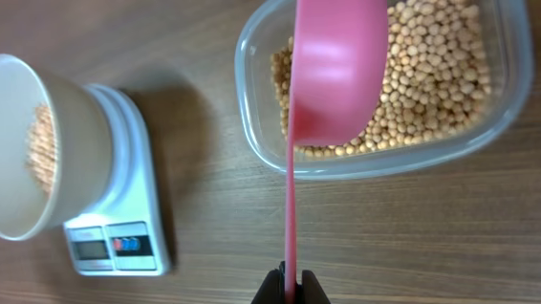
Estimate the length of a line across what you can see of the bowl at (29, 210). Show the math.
Real size: about 13.5 cm
Opposite edges: (51, 73), (51, 227)
Size in the image = 227 - 73 = 154 px
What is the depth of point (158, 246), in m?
0.325
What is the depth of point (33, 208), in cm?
33.3
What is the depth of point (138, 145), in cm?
32.3
